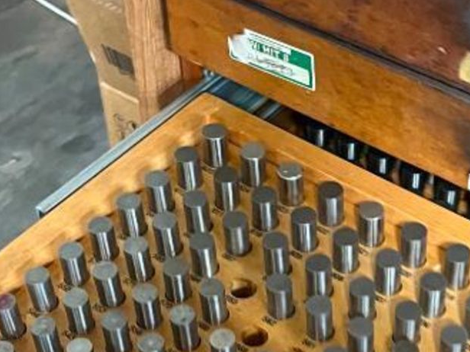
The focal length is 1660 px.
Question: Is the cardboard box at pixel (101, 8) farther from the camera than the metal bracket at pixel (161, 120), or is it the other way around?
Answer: the cardboard box

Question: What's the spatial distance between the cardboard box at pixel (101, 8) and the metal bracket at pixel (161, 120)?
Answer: 1.6 feet

